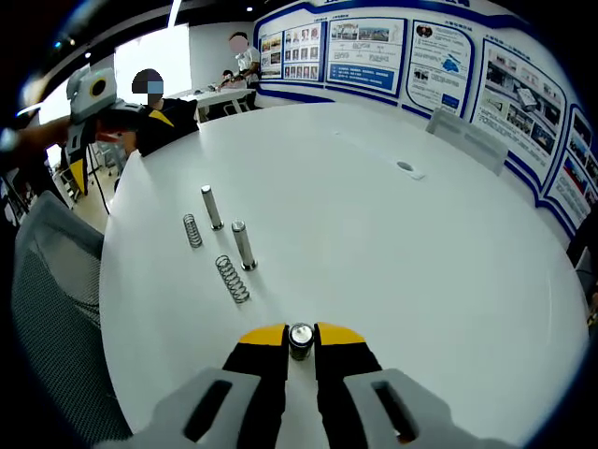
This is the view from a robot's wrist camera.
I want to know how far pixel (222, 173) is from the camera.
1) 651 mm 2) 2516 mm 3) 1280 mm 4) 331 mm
4
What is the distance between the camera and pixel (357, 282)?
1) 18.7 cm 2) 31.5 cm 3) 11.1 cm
1
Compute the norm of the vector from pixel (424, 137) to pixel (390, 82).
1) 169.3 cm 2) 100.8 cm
1
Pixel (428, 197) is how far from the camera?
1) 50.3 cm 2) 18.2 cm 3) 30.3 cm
3
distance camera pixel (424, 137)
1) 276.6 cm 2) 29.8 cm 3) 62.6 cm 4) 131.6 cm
3
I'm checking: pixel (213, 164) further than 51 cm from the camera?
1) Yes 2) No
2
